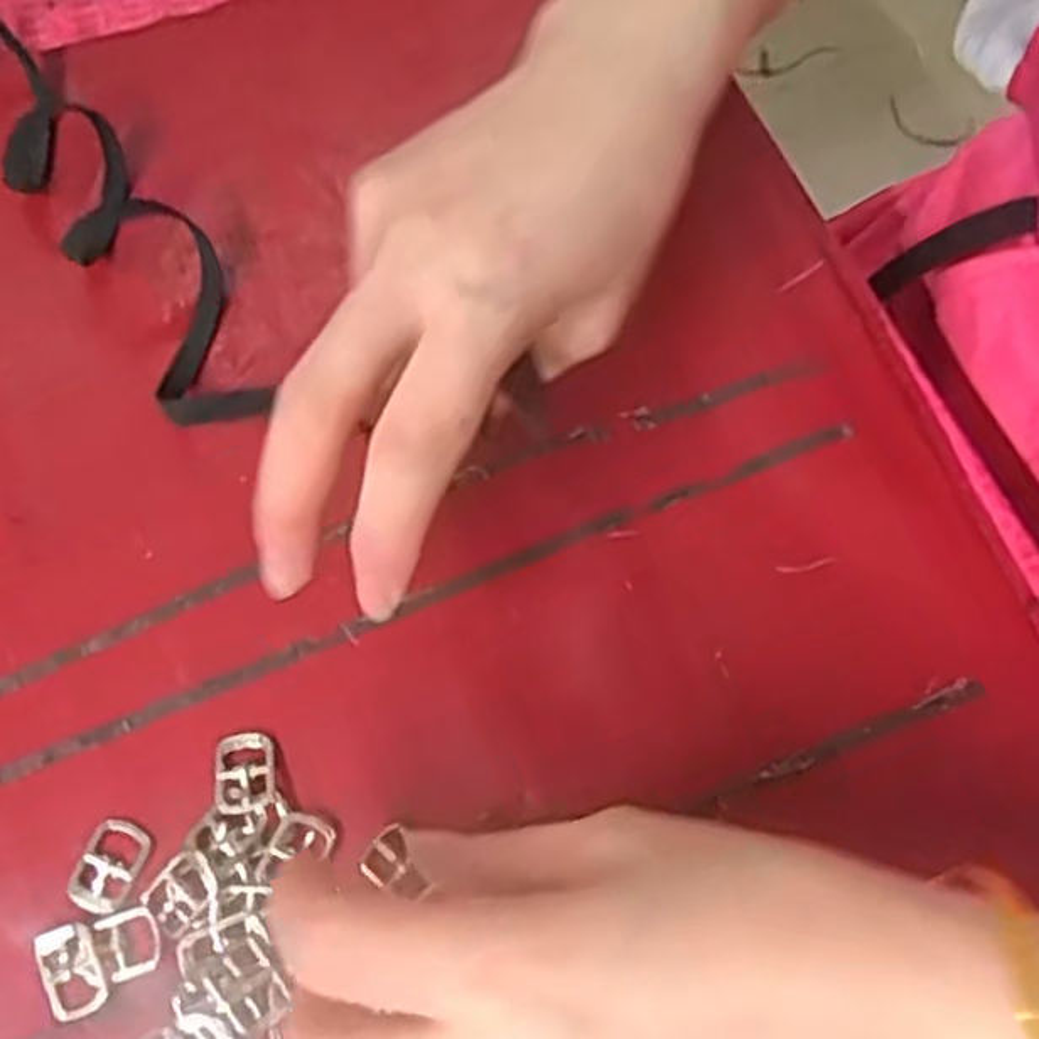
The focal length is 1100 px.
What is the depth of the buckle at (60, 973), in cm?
24.9
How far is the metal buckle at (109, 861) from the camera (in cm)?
25.8
